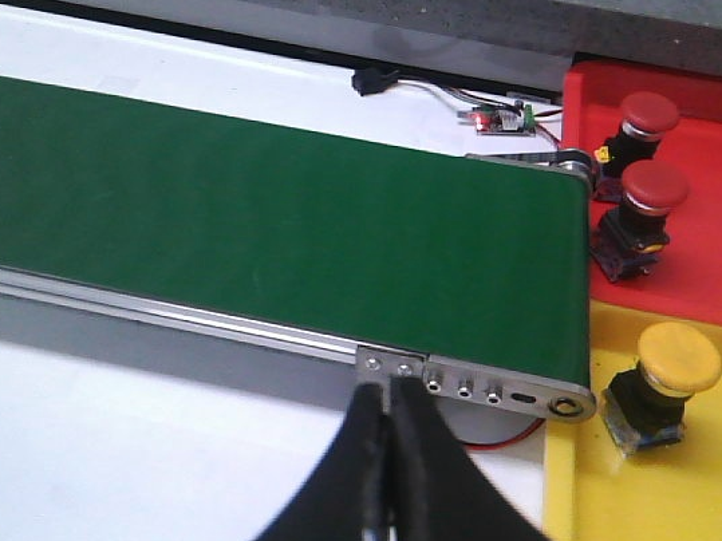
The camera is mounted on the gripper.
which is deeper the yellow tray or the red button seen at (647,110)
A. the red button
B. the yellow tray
A.
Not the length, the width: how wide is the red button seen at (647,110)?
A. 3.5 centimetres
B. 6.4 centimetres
A.
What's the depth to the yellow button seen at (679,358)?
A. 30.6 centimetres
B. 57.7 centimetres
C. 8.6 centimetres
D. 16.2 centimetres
A.
